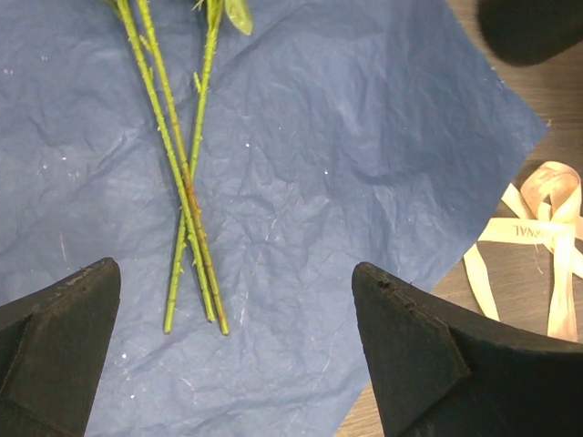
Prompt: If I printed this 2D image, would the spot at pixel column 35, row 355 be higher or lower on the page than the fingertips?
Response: lower

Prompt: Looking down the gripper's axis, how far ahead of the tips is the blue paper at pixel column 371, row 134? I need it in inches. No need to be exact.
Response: 8 in

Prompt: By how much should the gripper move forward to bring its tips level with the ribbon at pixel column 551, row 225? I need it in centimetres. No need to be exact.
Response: 16 cm

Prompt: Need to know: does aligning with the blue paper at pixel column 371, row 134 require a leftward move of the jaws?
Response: no

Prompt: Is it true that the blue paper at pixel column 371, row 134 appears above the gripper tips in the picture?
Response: yes

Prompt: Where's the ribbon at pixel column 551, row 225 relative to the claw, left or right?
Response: right

